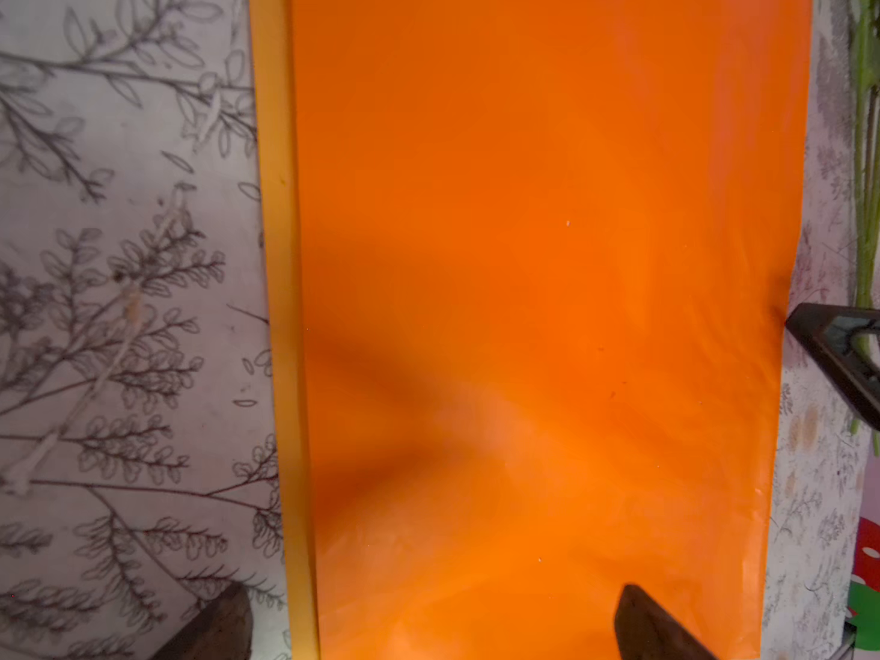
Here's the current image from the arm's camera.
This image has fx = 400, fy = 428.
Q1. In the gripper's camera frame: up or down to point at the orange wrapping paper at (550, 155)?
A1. up

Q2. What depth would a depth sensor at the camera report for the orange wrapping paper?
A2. around 13.2 centimeters

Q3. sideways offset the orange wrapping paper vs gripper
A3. right: 3.9 centimeters

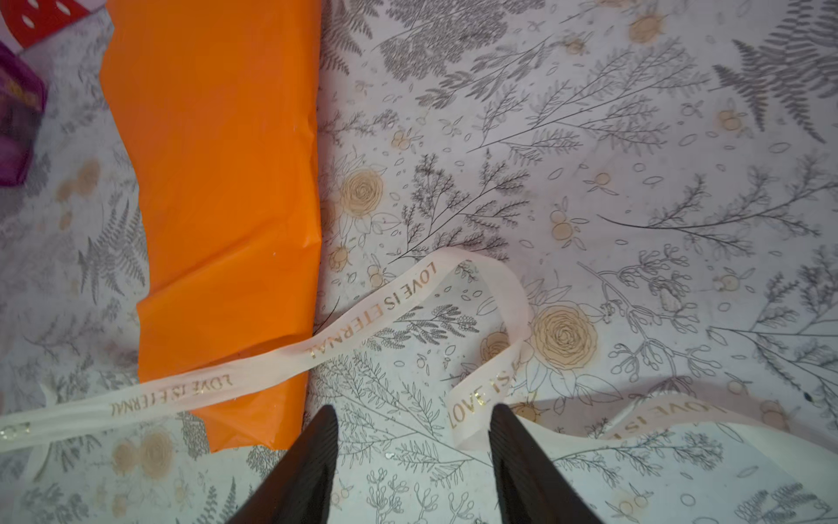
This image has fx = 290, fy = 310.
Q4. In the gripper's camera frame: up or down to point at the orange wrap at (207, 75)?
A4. up

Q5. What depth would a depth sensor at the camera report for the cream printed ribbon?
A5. around 20.8 centimeters

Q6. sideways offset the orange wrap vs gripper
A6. left: 19.1 centimeters

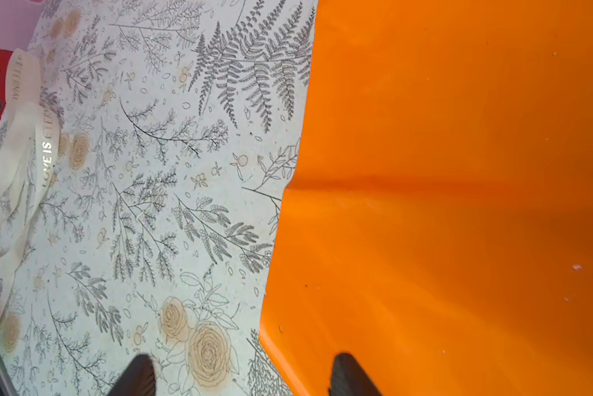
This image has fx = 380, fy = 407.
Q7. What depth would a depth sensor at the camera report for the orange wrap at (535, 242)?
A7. around 15.3 centimeters

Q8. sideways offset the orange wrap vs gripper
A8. right: 11.9 centimeters

